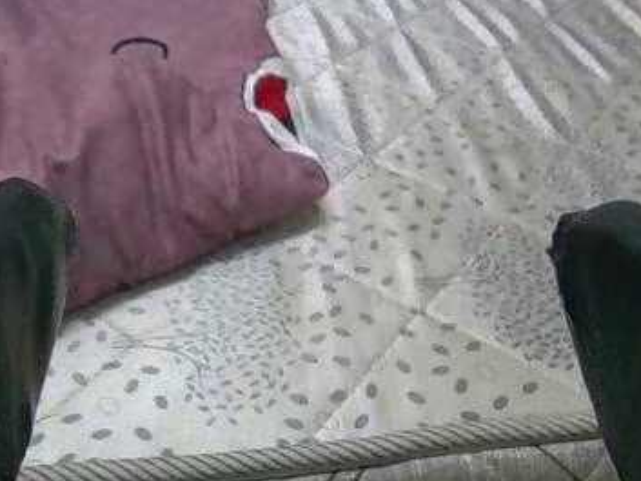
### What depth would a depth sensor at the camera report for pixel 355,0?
68.4 centimetres.

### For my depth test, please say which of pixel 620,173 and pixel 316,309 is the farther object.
Pixel 620,173.

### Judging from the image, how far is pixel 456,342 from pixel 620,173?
19.4 centimetres.

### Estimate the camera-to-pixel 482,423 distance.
33.4 centimetres.

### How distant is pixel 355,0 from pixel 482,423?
46.3 centimetres.

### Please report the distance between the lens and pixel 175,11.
56.4 centimetres.

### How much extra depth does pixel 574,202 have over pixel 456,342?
9.3 centimetres.

